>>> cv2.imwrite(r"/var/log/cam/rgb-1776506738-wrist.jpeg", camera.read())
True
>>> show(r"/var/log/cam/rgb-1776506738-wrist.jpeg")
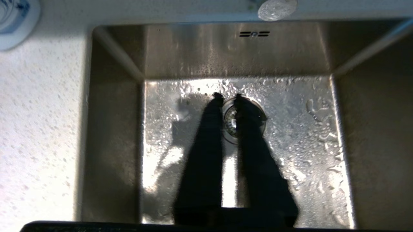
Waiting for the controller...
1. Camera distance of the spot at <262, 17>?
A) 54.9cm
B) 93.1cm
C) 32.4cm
C
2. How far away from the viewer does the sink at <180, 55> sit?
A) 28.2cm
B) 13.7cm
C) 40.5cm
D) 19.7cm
C
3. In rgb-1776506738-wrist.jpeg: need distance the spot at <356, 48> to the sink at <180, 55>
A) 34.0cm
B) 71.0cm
A
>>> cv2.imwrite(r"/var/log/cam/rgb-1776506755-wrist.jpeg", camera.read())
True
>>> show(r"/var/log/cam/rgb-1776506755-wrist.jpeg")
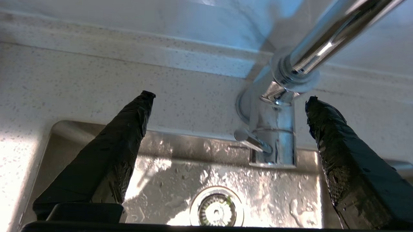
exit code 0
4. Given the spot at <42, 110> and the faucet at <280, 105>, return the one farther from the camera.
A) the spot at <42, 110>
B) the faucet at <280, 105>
A
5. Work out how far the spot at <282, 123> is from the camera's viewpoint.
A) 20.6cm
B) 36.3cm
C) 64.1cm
A
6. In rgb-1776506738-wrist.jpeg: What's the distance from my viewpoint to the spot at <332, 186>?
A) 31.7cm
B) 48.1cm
B
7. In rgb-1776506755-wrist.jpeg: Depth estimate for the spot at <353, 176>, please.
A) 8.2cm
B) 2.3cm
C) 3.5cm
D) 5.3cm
A
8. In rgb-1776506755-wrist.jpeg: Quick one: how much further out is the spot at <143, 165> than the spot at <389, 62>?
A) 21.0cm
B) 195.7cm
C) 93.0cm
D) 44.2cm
A
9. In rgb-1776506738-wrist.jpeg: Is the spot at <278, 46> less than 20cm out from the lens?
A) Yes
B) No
B
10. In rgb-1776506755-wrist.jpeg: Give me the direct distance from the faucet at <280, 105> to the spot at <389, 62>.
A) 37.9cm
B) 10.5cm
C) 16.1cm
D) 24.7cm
C
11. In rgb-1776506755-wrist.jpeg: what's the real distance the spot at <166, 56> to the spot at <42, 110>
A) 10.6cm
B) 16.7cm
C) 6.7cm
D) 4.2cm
B
